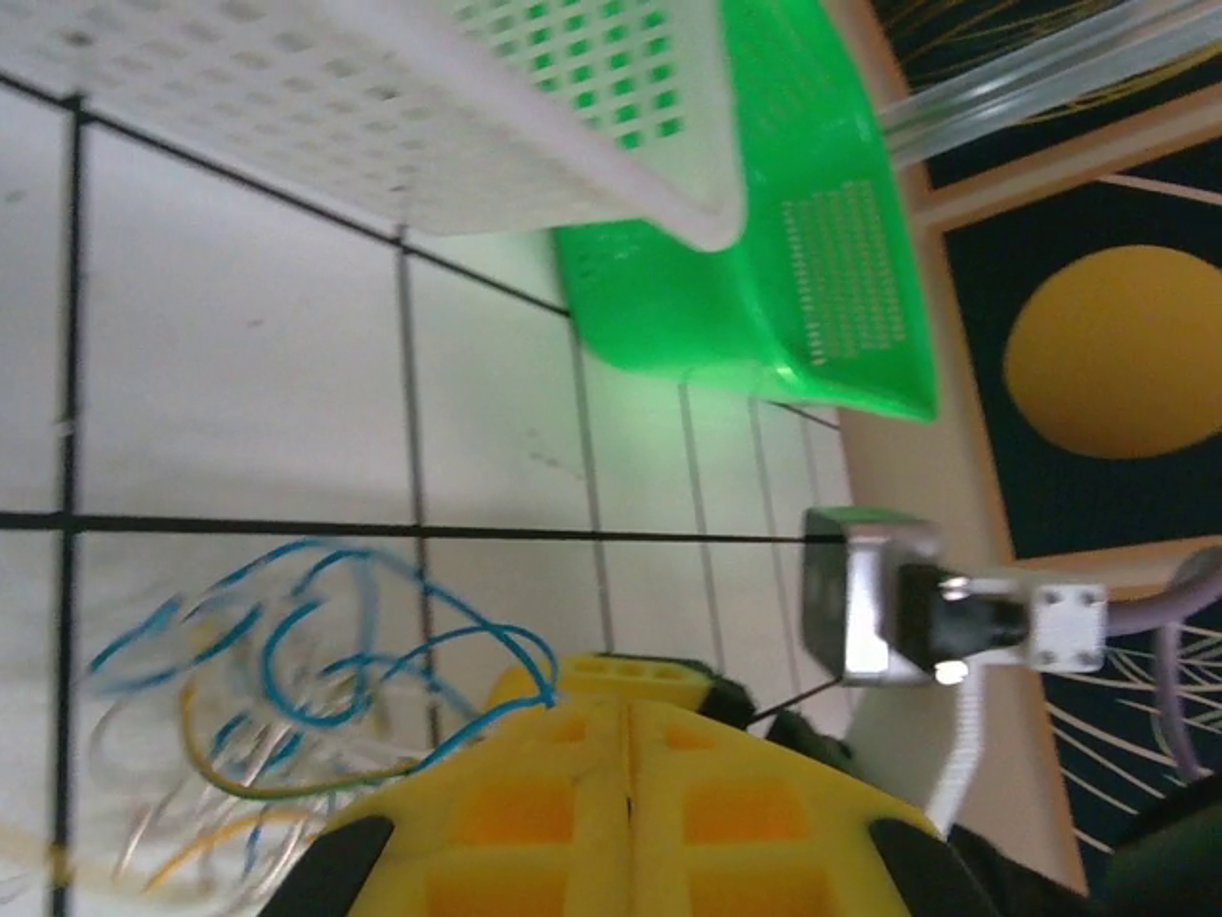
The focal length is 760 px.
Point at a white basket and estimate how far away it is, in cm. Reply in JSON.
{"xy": [489, 86], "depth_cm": 13.9}
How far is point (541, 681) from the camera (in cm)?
21.5
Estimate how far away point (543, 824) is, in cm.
7.2
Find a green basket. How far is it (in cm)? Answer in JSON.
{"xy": [808, 310], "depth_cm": 59.3}
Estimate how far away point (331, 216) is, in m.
0.24
